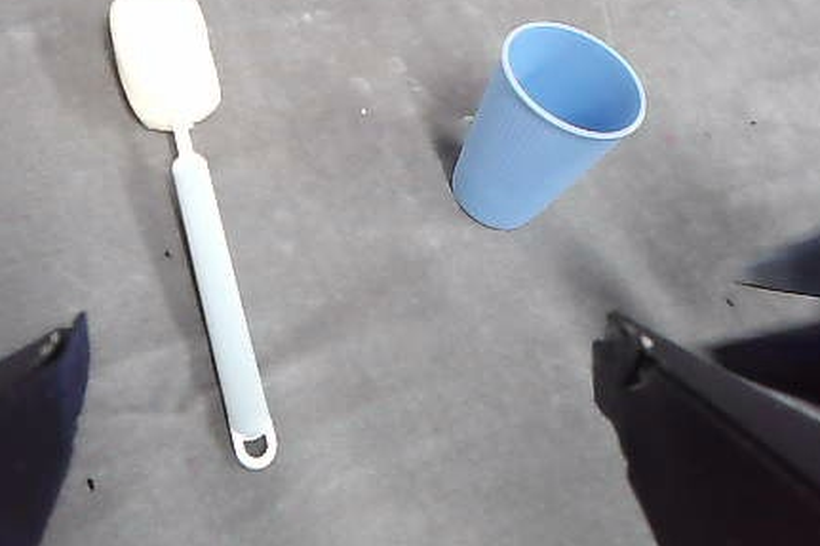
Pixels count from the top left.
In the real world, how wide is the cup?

7.1 cm.

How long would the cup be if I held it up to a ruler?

12.4 cm.

